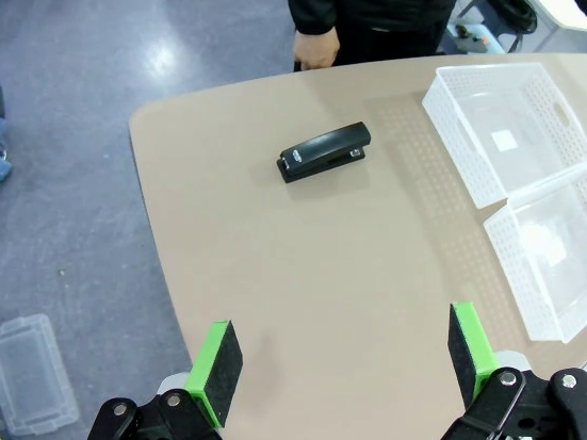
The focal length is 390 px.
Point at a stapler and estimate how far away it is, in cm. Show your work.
Position in the image: (323, 151)
Edge pixels: (278, 167), (371, 136)
Size in pixels = √((371 − 278)² + (167 − 136)²) = 98 px
Actual size ≈ 12.2 cm
Depth = focal length × actual size / size in pixels = 390 × 12.2 / 98 = 48.6 cm
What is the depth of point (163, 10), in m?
1.701
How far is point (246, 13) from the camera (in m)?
1.795
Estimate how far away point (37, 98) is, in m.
1.384
